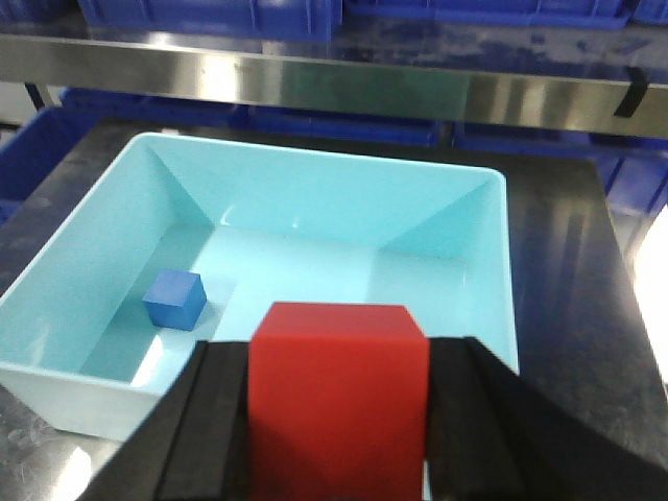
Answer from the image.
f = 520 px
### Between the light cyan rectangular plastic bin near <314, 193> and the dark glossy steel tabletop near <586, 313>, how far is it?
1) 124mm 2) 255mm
2)

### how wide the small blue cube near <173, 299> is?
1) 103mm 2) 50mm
2)

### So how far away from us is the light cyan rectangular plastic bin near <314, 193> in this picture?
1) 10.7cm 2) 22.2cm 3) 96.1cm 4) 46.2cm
4)

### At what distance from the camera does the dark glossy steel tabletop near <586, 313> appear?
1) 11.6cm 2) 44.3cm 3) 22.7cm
2)

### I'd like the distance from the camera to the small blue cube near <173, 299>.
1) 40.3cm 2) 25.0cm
1)

